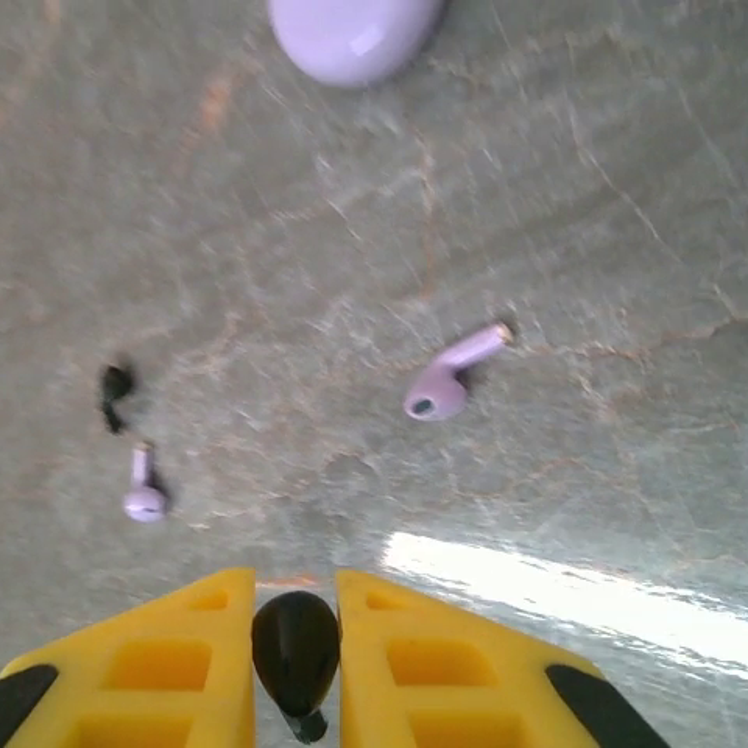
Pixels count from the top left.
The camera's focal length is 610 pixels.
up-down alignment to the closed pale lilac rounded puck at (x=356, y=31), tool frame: up: 0.082 m
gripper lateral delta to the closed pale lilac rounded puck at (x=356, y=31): right: 0.013 m
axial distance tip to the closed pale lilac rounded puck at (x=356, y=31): 0.098 m
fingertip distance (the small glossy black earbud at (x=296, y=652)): 0.014 m
